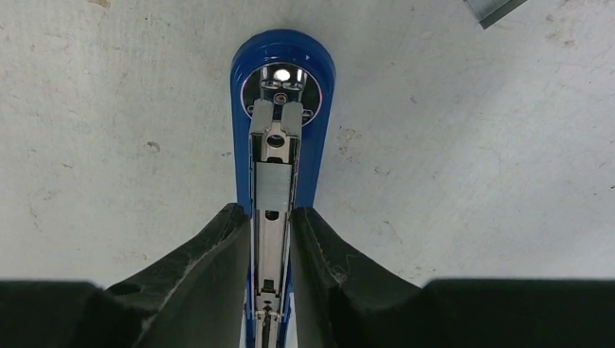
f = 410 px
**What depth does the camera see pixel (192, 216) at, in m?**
about 0.20 meters

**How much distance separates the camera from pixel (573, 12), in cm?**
about 13 centimeters

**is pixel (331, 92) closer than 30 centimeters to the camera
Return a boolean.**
true

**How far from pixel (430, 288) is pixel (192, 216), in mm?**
about 182 millimeters

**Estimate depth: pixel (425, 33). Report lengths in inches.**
about 5 inches

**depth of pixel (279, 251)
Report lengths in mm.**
about 176 millimeters

